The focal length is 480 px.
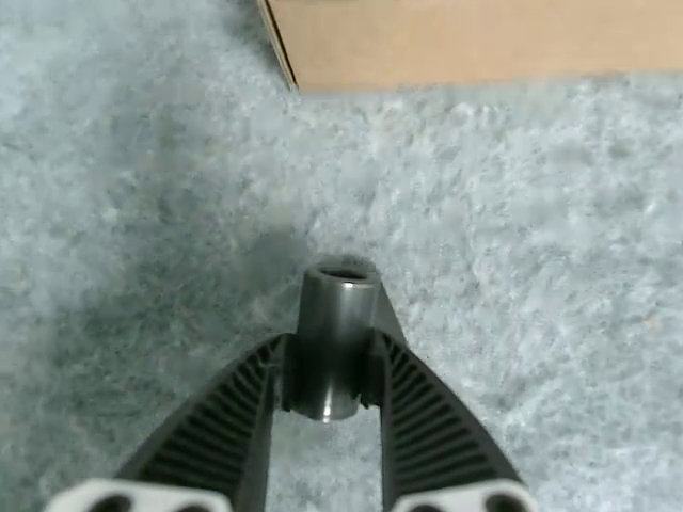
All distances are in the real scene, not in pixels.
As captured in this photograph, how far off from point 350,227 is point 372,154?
0.03 meters

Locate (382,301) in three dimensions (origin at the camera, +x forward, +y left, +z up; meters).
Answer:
(0.159, -0.009, -0.015)

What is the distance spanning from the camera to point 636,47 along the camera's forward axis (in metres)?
0.16

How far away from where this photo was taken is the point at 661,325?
0.505 feet

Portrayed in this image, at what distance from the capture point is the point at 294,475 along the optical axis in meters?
0.15

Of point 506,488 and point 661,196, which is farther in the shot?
point 661,196

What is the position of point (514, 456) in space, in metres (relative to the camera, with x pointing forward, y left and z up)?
(0.149, -0.049, -0.061)

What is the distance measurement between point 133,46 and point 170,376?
0.13 m

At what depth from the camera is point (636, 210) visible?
0.533 ft

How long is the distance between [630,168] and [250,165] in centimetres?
13.3

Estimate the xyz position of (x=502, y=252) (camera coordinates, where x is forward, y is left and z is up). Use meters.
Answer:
(0.163, -0.050, 0.002)

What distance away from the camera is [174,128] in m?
0.18

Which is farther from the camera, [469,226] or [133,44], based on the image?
[133,44]

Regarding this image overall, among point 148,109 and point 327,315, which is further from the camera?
point 148,109

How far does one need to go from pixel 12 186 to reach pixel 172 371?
0.313 ft

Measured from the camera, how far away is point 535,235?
16.3cm

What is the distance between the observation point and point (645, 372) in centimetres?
15.1

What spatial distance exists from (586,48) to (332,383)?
0.14m

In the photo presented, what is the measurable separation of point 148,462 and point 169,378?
8.7 centimetres

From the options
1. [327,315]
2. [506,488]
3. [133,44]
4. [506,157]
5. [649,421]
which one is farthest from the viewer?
[133,44]

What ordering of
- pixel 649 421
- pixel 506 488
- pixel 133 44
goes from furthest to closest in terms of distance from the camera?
pixel 133 44, pixel 649 421, pixel 506 488

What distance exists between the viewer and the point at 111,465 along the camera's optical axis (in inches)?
6.13

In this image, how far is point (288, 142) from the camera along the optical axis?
177mm
